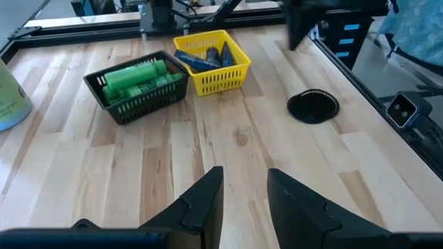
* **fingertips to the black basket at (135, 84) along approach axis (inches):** 12
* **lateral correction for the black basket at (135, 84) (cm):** left: 16
